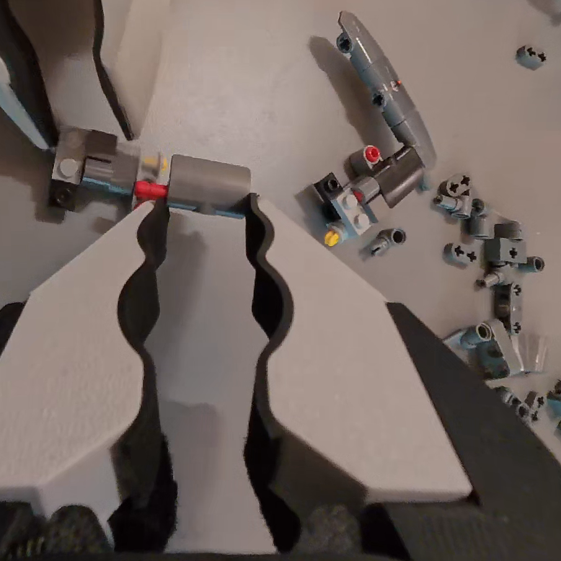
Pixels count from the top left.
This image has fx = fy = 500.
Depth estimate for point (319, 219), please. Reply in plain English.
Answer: Somewhere near 7.5 inches.
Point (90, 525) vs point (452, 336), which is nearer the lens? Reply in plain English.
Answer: Pretty sure it's point (90, 525).
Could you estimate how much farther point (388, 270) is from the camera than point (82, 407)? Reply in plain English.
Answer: by 5.4 inches
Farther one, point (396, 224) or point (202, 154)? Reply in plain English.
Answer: Point (396, 224), I'd say.
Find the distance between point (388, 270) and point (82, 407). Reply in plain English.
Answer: Looks like 6.1 inches.
